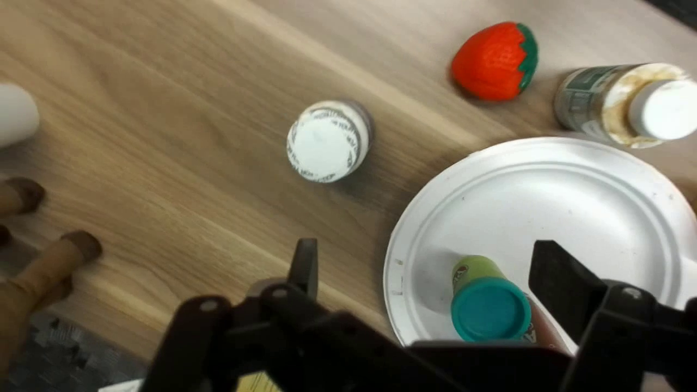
**Compare the depth of the spot at x=624, y=104 and the spot at x=156, y=218; which is closer to the camera?**
It looks like the spot at x=624, y=104 is nearer.

**What's the length of the vector from the spot at x=624, y=104 to the spot at x=588, y=143, in cm?**
I'd say 6.4 centimeters.

**How far from the camera would you say the spot at x=588, y=143 is, in cm?**
It's about 25.6 centimeters away.

**quick q: the spot at x=542, y=105 farther from cam than the spot at x=170, y=138? (Y/N)**
N

